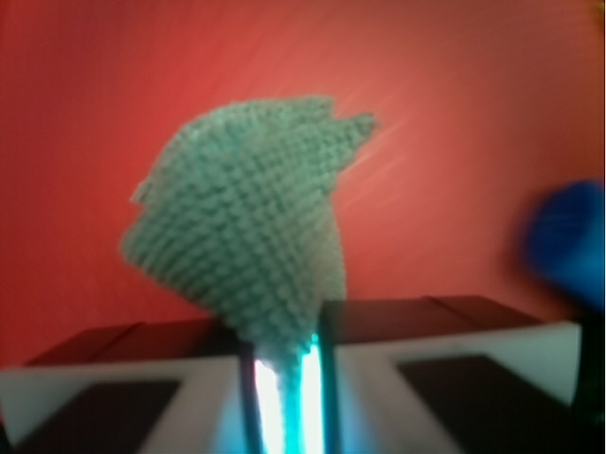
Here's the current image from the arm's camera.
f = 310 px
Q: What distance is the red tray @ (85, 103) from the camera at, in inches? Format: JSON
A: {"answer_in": 4.2}
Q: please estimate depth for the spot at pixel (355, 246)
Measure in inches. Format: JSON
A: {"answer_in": 4.4}
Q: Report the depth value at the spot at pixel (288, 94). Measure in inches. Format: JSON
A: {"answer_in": 4.2}
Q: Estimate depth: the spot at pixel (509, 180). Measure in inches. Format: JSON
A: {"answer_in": 4.3}
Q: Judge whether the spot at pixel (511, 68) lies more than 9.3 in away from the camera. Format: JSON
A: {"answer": false}
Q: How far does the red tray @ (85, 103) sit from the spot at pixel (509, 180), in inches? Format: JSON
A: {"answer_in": 6.2}
